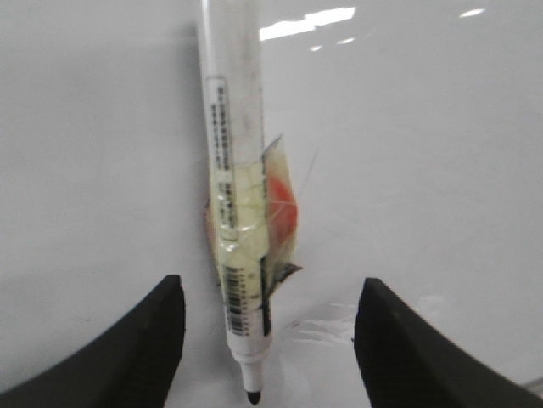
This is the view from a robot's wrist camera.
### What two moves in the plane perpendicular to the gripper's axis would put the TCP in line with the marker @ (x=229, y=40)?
1 cm to the left, 7 cm up

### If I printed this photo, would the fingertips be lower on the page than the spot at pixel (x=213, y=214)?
yes

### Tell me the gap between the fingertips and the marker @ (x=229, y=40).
roughly 7 cm

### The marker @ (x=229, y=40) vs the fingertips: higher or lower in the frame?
higher

